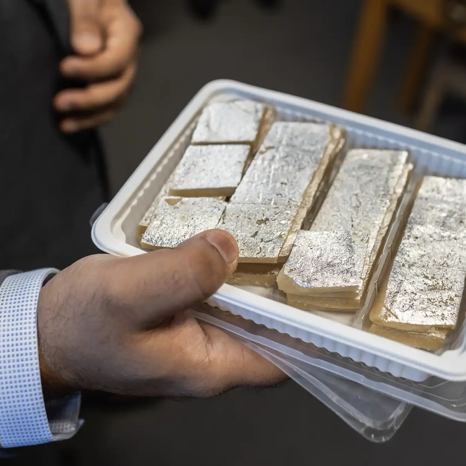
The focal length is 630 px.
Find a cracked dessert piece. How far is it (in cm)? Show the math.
Location: (348, 217)
Endpoints: (306, 308), (390, 150)
Span in pixels = √((390 - 306)² + (308 - 150)²) = 179 px
True span ≈ 8.9 cm
Distance from the camera = focal length · true span / span in pixels = 630 · 8.9 / 179 = 31.3 cm
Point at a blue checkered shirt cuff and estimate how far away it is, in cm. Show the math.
Location: (24, 369)
Endpoints: (11, 275), (32, 444)
Span in pixels = √((32 - 11)² + (444 - 275)²) = 170 px
True span ≈ 7.3 cm
Distance from the camera = focal length · true span / span in pixels = 630 · 7.3 / 170 = 27.1 cm
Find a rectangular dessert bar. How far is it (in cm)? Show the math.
Location: (432, 257)
Endpoints: (406, 330), (462, 179)
Span in pixels = √((462 - 406)² + (330 - 179)²) = 161 px
True span ≈ 7.6 cm
Distance from the camera = focal length · true span / span in pixels = 630 · 7.6 / 161 = 29.7 cm
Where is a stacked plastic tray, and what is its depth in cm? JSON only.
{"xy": [350, 350], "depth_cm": 27.5}
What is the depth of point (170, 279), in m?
0.25
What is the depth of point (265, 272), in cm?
29.6
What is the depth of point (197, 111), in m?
0.36
